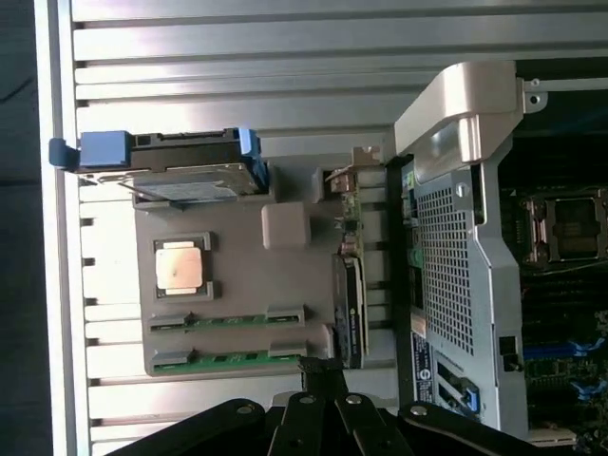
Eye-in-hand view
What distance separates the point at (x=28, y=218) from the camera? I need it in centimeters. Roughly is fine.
Roughly 121 cm from the viewpoint.
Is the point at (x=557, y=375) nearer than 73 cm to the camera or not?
Yes.
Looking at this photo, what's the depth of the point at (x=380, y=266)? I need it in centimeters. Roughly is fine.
Approximately 38 cm.
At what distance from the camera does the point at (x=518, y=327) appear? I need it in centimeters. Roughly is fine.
21 cm from the camera.
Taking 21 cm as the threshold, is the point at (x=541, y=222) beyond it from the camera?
Yes.
